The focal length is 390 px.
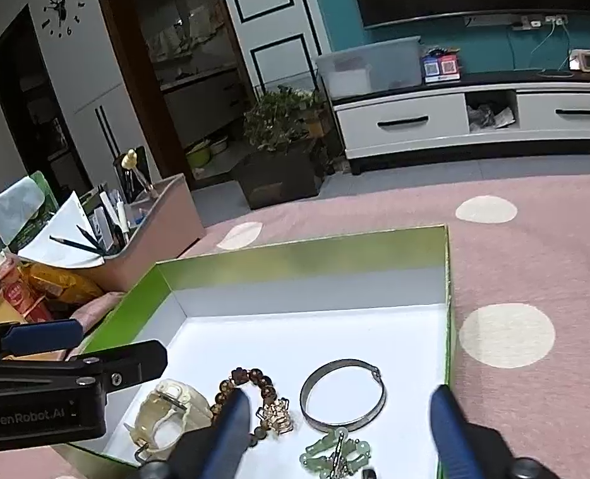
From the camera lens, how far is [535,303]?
0.259 meters

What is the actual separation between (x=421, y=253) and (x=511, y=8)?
188.4 cm

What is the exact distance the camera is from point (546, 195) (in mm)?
390

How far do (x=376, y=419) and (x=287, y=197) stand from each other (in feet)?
5.565

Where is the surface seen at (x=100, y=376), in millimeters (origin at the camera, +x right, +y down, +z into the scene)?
(-78, 50, 132)

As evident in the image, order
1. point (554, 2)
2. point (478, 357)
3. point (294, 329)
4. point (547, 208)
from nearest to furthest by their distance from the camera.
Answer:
1. point (478, 357)
2. point (294, 329)
3. point (547, 208)
4. point (554, 2)

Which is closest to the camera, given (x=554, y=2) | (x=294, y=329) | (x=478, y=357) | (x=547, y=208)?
(x=478, y=357)

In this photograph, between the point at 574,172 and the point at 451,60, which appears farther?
the point at 451,60

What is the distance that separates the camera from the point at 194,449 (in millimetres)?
85

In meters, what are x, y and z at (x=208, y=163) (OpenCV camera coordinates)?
(-0.785, -0.697, 3.411)

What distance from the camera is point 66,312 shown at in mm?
509

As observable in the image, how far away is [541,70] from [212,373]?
2.037m

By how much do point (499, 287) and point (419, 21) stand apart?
6.015 ft

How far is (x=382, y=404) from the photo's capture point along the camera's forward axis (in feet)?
0.740

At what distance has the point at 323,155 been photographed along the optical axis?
6.405ft

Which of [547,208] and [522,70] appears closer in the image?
[547,208]

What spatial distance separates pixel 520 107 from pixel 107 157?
2.788m

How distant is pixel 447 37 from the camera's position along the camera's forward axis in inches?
66.28

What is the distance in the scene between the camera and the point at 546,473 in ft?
0.192

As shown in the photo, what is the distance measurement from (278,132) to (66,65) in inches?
76.90

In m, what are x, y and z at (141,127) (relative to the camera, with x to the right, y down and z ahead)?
(-1.093, -0.814, 2.541)

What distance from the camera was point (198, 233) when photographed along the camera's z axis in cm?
59.6

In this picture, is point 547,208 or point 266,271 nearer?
point 266,271
